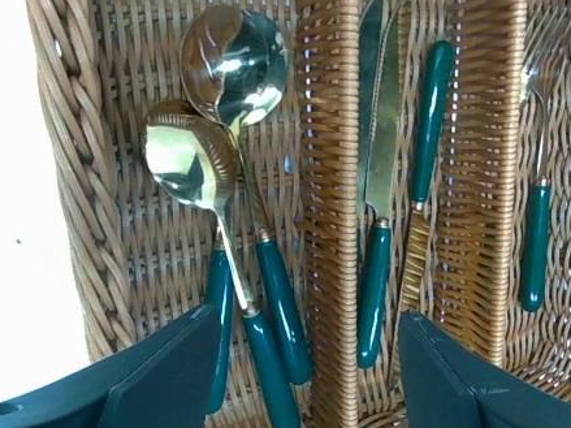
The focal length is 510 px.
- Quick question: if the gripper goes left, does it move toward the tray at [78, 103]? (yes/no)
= yes
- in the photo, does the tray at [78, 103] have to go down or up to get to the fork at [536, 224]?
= down
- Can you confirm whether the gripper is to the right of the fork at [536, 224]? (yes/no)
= no
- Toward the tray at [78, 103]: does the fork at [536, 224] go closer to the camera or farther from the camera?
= closer
